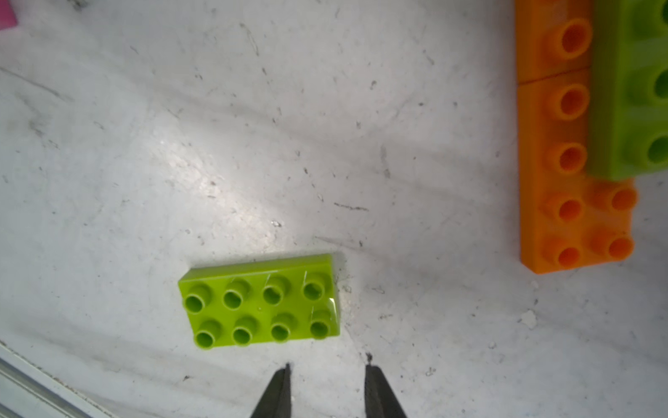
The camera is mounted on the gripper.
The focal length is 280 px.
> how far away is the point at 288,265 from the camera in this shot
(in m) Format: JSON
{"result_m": 0.111}
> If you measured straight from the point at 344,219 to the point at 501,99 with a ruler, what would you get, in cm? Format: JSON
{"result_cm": 6.8}
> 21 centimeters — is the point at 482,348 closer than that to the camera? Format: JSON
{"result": true}
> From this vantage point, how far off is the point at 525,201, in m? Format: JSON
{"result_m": 0.104}
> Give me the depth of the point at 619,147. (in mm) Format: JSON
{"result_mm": 84}
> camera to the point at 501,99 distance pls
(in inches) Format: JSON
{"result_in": 4.0}
